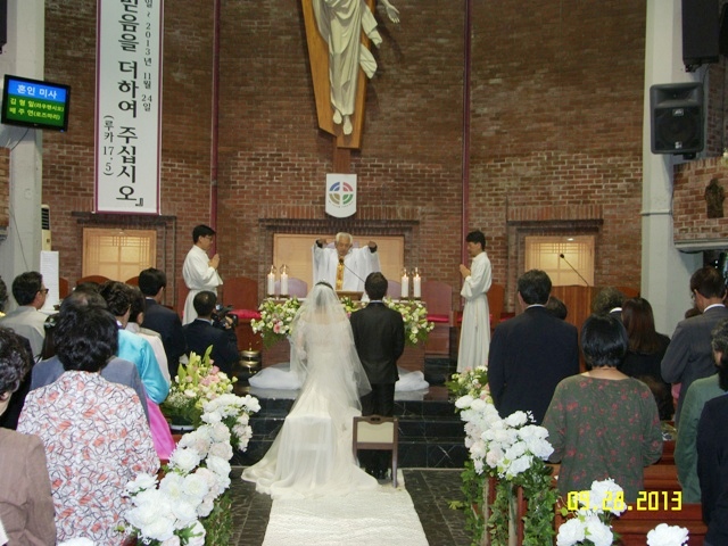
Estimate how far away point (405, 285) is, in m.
11.505
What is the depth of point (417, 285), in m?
12.157
